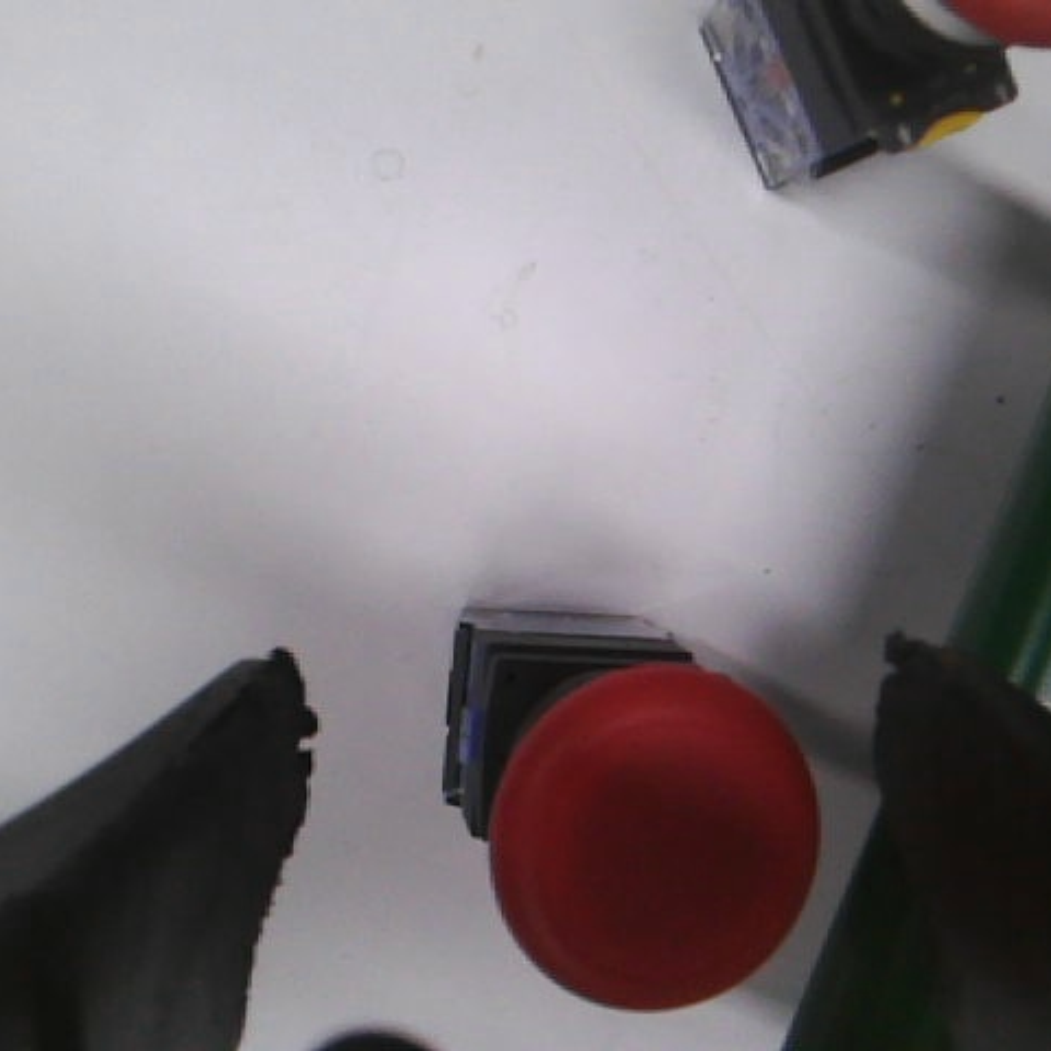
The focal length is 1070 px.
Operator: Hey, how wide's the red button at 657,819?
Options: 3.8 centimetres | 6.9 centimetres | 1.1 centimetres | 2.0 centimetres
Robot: 3.8 centimetres
